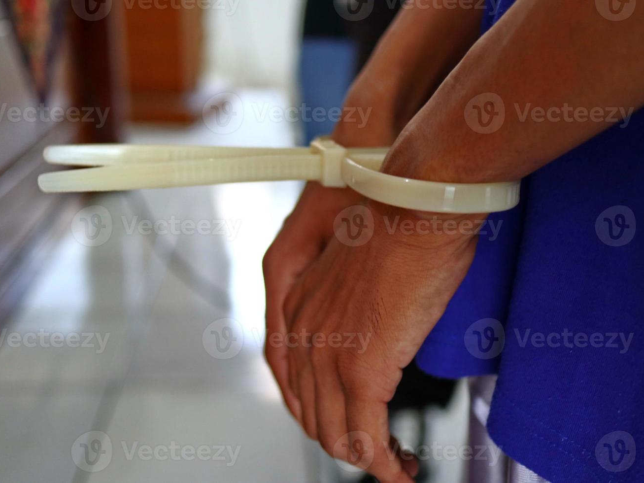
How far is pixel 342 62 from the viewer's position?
51.6 inches

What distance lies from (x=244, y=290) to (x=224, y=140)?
1.93 metres

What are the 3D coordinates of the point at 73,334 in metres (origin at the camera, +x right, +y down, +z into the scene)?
(-0.53, 0.20, 1.27)

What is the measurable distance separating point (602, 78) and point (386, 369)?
20 cm

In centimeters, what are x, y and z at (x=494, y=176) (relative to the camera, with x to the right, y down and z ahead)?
(9, -3, 30)

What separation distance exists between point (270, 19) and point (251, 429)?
13.7 ft

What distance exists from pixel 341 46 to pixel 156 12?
2.65m

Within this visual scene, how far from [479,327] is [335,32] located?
3.39 ft

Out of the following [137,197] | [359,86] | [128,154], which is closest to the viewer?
[128,154]

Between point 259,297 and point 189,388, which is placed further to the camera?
point 259,297

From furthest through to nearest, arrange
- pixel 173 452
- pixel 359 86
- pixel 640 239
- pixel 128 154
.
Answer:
pixel 173 452 → pixel 359 86 → pixel 128 154 → pixel 640 239

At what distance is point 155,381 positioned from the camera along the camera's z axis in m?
1.15

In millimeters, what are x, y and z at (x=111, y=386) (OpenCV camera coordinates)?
(-392, 270, 1114)

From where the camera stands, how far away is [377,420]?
377 mm

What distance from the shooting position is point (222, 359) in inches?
48.9

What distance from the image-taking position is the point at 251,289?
158 cm

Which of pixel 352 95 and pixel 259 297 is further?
pixel 259 297

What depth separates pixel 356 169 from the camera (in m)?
0.36

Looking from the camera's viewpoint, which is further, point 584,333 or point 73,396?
point 73,396

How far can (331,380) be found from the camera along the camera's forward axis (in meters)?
0.40

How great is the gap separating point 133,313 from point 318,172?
110cm

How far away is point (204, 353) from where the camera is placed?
4.12 feet

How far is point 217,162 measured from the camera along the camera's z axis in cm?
36
